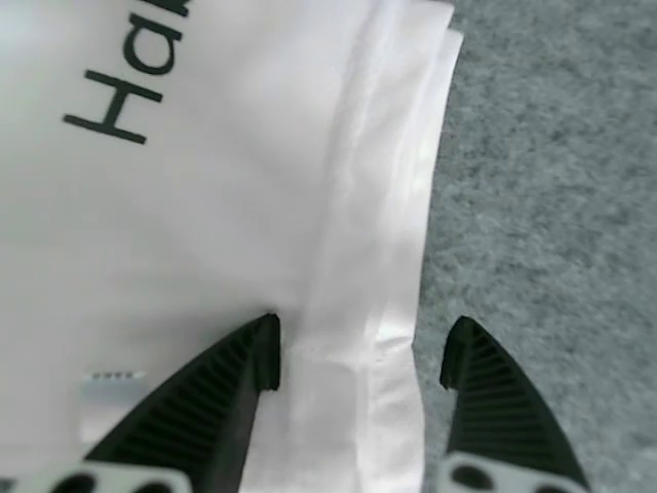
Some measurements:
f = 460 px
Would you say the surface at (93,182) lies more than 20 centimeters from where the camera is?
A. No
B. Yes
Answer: A
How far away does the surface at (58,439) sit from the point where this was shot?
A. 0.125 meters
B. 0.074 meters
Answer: A
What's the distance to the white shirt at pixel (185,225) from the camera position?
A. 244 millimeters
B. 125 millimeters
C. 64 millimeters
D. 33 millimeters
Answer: B
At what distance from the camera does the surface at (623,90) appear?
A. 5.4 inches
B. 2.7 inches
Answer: A
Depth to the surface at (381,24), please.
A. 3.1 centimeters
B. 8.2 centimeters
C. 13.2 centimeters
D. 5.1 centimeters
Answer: C
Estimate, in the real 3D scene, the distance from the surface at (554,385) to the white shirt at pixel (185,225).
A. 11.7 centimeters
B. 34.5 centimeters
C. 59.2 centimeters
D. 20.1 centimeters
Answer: A
